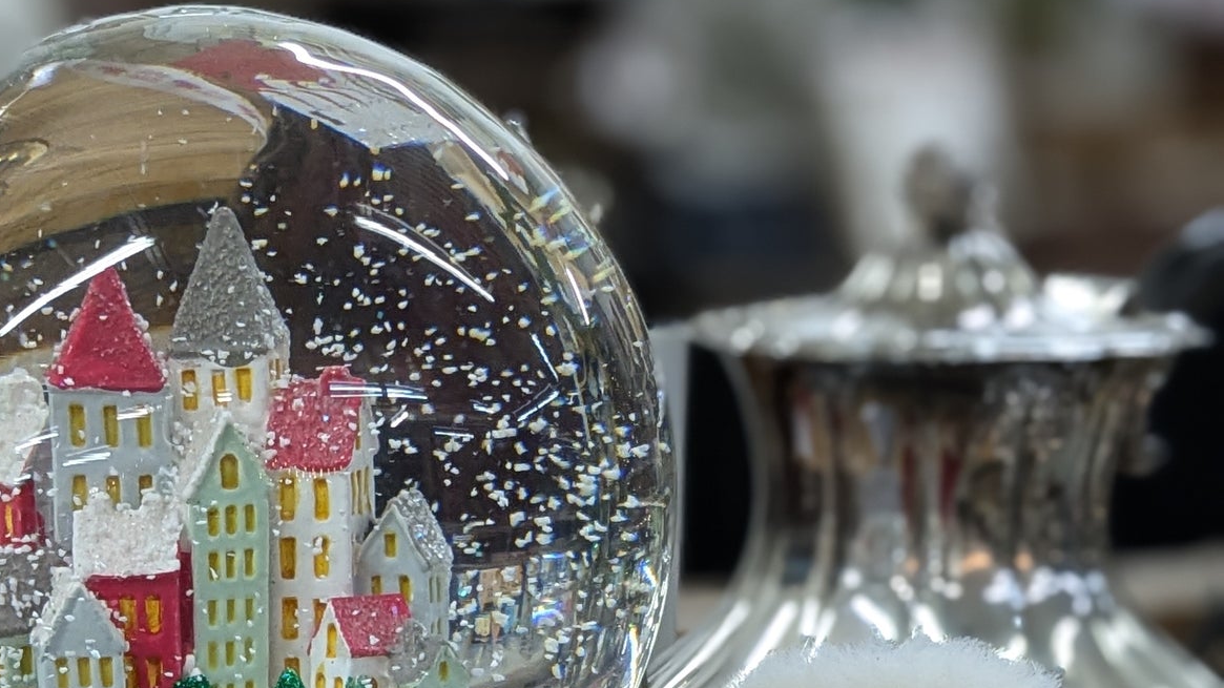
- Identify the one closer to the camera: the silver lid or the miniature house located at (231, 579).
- It's the miniature house.
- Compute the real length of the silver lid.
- Around 84 mm long.
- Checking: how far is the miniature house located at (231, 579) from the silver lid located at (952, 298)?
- Approximately 176 mm.
